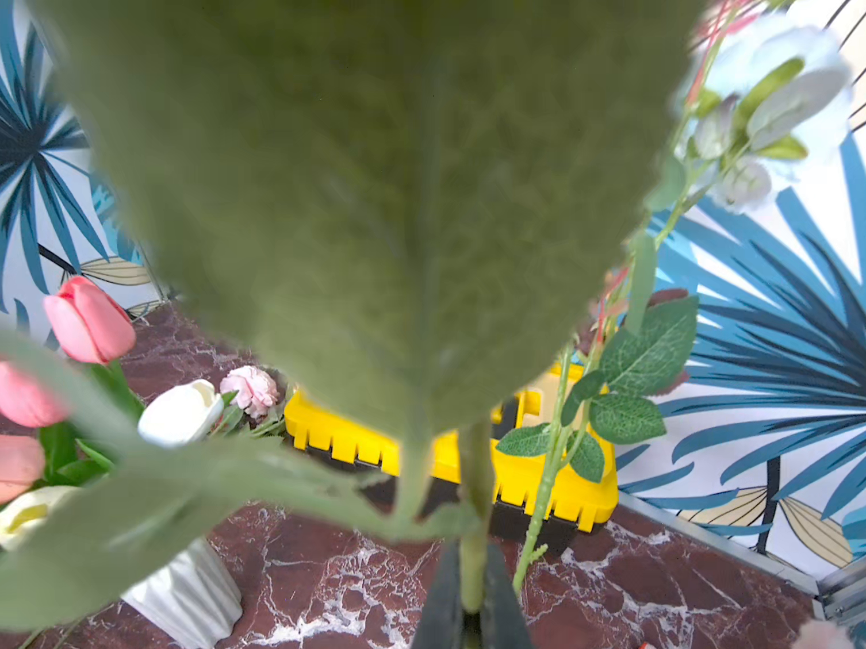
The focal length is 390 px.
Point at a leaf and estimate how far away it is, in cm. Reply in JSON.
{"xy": [624, 418], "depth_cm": 20.5}
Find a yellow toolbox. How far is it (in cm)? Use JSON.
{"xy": [582, 501], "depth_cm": 38.3}
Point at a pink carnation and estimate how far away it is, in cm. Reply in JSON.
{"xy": [253, 384], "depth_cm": 54.7}
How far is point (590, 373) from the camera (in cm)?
17.9
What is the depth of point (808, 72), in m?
0.161
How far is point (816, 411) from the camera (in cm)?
42.4
